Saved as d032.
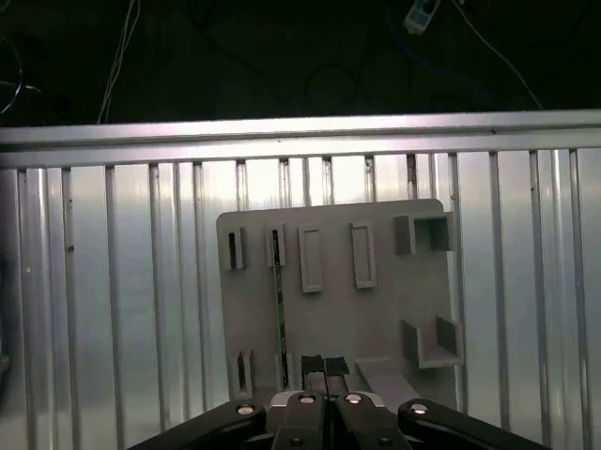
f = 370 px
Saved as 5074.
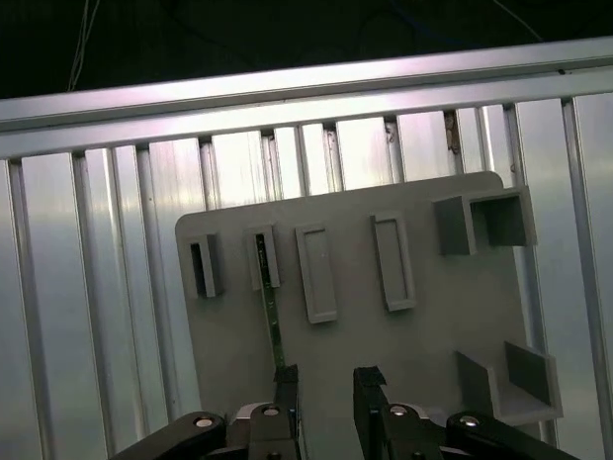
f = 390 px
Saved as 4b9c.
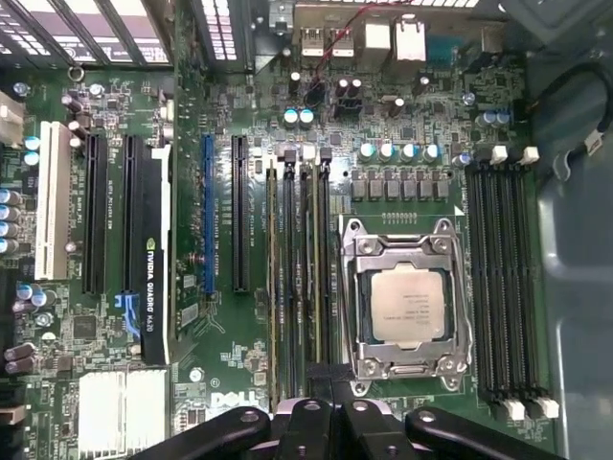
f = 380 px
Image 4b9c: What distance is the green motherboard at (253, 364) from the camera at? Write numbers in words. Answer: eight inches
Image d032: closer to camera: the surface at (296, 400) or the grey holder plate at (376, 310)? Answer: the surface at (296, 400)
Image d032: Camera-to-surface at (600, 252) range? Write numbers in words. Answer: fourteen inches
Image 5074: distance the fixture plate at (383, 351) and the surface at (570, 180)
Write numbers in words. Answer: seven inches
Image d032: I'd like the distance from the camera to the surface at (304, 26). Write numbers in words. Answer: forty-six inches
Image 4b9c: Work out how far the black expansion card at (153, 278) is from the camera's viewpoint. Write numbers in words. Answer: six inches
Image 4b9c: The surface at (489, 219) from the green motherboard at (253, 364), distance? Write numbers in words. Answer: seven inches
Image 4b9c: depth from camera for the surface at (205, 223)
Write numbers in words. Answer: eight inches
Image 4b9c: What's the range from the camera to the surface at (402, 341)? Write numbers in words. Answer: nine inches
